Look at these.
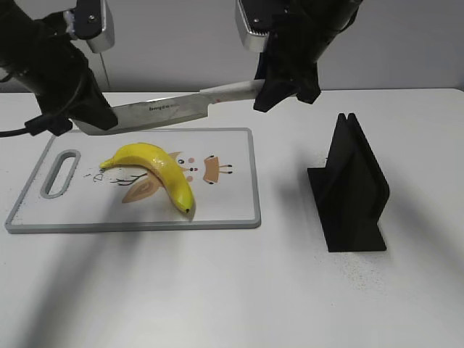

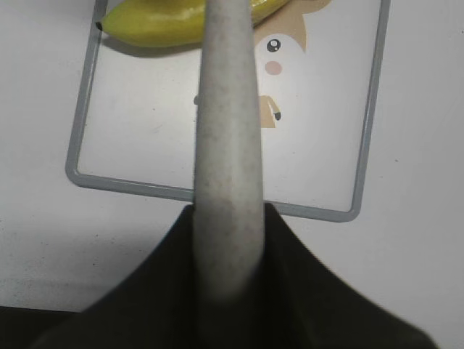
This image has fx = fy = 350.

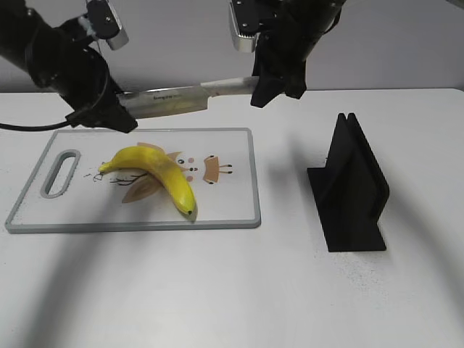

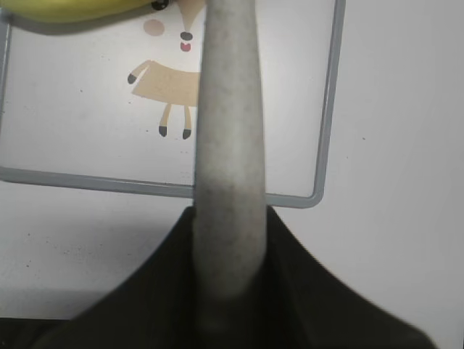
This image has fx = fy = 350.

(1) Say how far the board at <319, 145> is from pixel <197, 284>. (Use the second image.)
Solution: 20.7 centimeters
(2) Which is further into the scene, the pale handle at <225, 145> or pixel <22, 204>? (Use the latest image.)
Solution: pixel <22, 204>
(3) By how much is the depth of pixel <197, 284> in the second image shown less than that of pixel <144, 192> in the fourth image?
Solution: 14.6 centimeters
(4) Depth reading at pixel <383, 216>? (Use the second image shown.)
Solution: 29.4 centimeters
